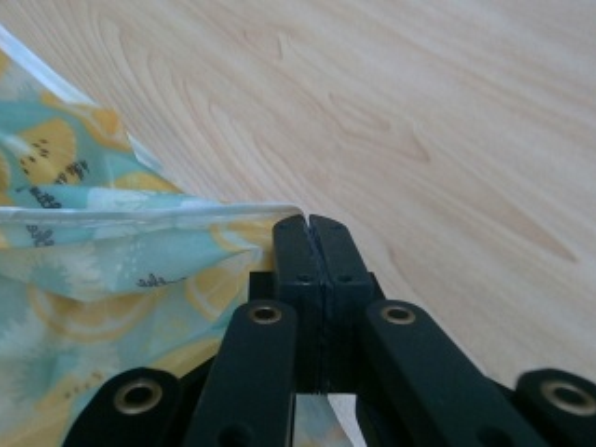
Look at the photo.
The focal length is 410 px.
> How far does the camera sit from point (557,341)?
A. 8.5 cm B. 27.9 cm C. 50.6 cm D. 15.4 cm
D. 15.4 cm
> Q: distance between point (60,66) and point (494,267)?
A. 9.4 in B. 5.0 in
A. 9.4 in
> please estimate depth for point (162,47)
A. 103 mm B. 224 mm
B. 224 mm
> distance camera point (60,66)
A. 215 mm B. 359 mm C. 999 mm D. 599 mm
A. 215 mm
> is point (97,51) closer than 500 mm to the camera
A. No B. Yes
B. Yes
